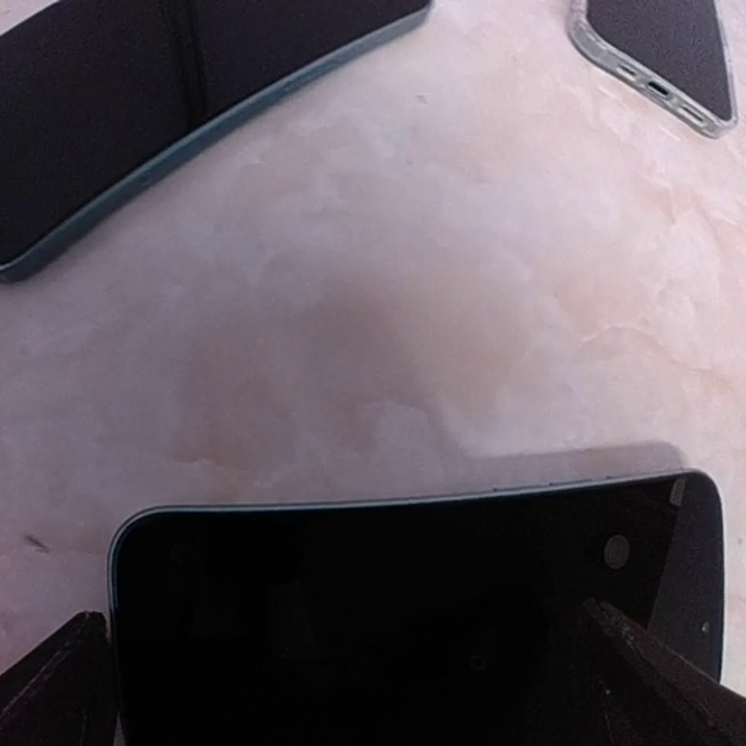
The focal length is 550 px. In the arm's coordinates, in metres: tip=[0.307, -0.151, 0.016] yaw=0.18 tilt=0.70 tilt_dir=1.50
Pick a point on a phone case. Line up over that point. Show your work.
Phone case: pixel (605, 55)
Going straight down, the gripper lands at: (340, 643)
Gap right in the picture ≈ 0.097 m
Gap up in the picture ≈ 0.165 m
Picture right, in the arm's axes = (cos(yaw), sin(yaw)) = (cos(0.18), sin(0.18)) = (0.984, 0.179)
Picture up, in the arm's axes = (-sin(yaw), cos(yaw)) = (-0.179, 0.984)
Move = gap right × picture right + gap up × picture up = 0.097 × (0.984, 0.179) + 0.165 × (-0.179, 0.984) = (0.066, 0.180) m
Goal = tip + move = (0.307, -0.151) + (0.066, 0.180) = (0.373, 0.029) m
Distance to move = √(0.066² + 0.180²) = 0.192 m
Lined up before the move (within 0.02 m)? 0.192 ≥ 0.02, so no
